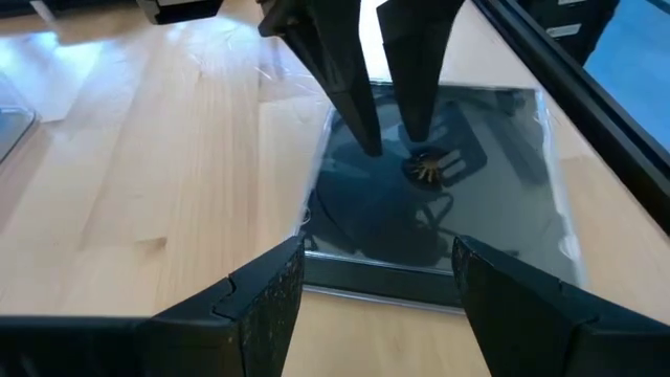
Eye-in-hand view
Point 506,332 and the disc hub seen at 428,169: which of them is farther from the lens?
the disc hub seen at 428,169
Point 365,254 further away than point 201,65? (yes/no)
no
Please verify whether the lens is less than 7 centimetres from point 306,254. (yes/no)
no
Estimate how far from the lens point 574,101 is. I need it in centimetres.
approximately 21 centimetres
